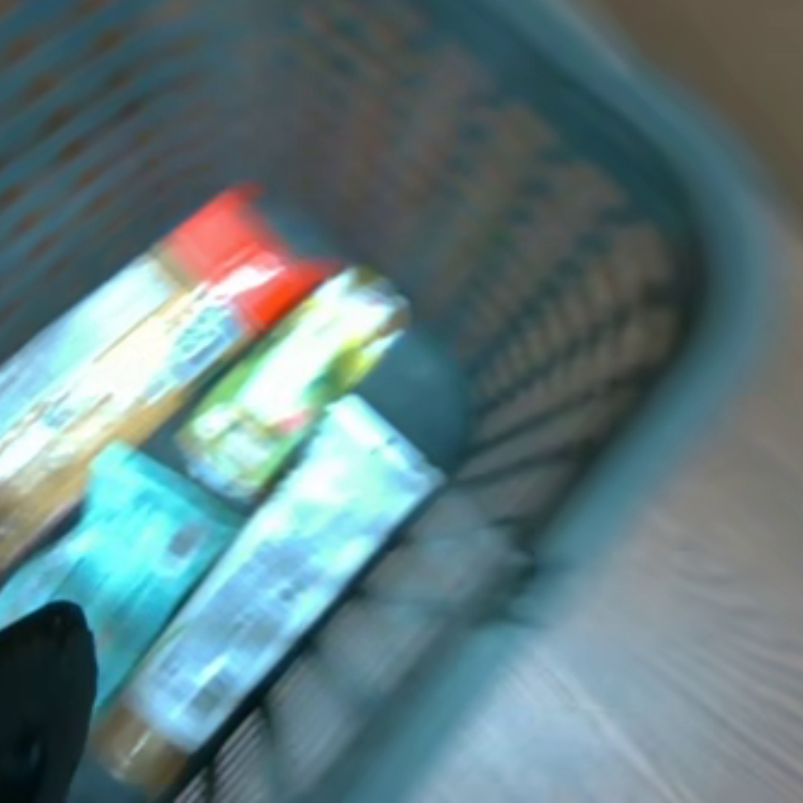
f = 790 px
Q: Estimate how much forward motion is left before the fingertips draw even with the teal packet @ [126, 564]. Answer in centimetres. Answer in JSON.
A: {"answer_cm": 24.8}
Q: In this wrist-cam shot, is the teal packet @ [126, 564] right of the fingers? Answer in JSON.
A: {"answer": false}
